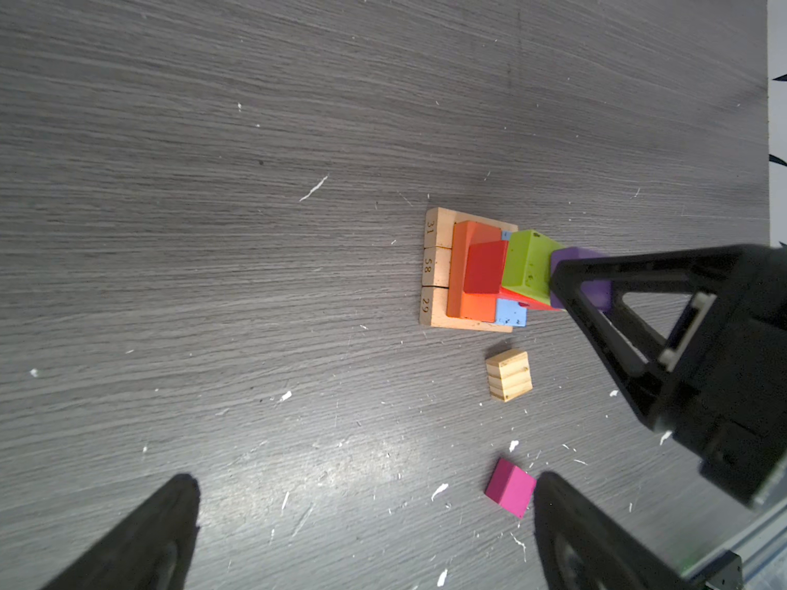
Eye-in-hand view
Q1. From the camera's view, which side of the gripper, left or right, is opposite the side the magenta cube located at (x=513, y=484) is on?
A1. Left.

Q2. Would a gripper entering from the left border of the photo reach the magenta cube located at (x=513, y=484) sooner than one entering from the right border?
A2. No.

